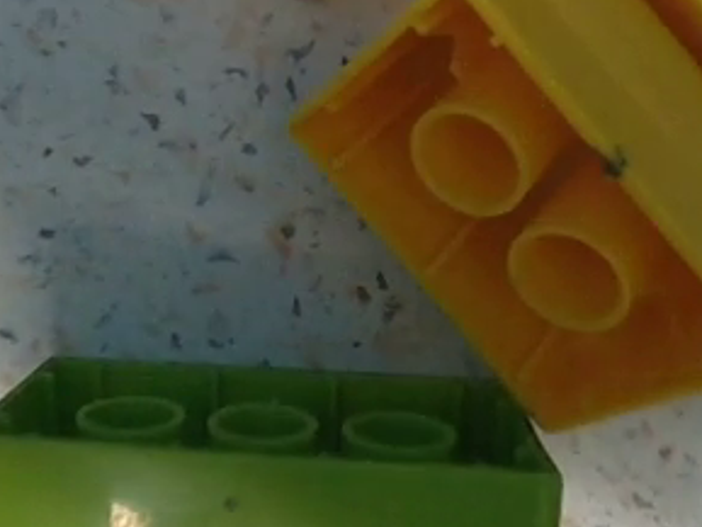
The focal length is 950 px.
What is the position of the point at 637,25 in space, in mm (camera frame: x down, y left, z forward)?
(-23, -27, 95)

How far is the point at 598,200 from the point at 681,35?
2.1cm

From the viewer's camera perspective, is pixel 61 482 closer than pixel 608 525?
Yes

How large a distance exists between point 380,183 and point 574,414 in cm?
3.3

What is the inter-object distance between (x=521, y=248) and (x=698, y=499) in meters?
0.051

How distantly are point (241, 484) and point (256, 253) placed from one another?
0.120 feet

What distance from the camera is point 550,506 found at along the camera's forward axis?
0.100m

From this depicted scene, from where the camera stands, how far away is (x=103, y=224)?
0.126m

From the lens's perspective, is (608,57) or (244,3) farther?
(244,3)

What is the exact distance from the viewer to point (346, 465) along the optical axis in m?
0.099

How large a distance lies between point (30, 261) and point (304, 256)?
0.038 metres

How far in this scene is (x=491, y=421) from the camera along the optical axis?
12.1cm

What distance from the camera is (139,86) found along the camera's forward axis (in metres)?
0.123

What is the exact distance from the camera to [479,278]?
0.110 meters

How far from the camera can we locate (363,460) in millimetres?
101

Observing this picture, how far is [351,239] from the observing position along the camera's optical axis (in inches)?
4.94

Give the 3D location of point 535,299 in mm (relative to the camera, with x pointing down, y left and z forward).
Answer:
(4, -19, 105)

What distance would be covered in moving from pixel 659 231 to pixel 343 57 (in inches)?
1.81

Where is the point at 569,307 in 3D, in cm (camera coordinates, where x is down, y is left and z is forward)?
(0.5, -2.3, 10.5)

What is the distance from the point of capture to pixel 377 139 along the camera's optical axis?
10.7cm

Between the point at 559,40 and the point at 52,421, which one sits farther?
the point at 52,421
